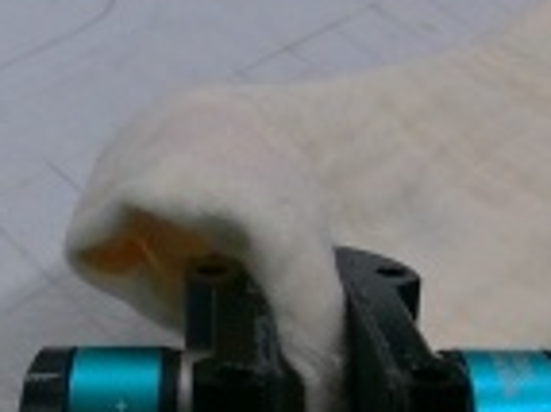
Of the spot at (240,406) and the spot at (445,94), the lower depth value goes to the spot at (240,406).
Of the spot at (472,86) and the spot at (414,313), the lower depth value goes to the spot at (414,313).
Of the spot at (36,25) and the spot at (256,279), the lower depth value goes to the spot at (256,279).
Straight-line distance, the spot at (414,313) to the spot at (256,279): 2 cm.
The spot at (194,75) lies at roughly 21 cm from the camera.
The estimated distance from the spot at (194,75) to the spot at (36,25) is 4 cm.
